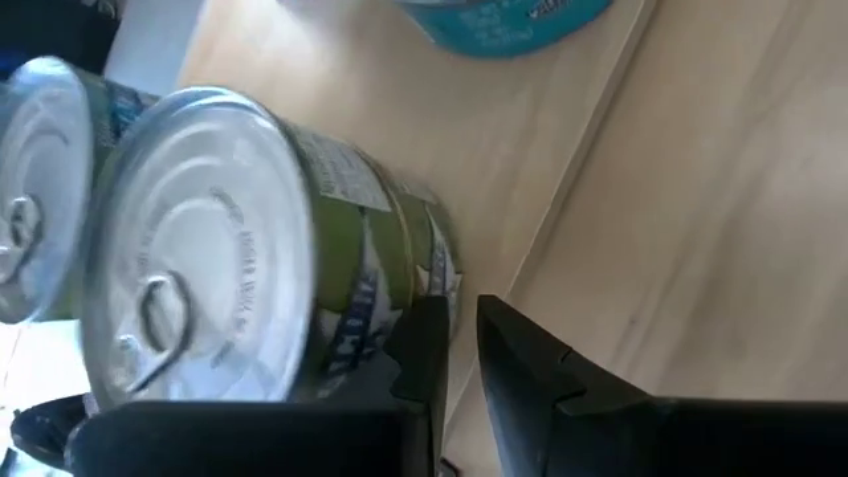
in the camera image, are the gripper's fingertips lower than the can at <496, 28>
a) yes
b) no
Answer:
a
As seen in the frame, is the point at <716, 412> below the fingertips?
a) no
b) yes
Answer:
b
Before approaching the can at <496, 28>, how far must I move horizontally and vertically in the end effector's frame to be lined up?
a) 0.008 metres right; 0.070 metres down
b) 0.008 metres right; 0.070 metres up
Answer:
b
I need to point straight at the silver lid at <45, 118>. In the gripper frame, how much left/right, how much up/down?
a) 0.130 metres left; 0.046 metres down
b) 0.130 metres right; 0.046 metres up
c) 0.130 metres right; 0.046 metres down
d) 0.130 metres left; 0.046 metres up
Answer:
d
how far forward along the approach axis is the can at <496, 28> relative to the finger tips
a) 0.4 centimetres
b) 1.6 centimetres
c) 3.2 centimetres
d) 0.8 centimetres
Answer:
c
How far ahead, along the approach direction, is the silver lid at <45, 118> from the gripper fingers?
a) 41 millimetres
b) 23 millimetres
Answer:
a
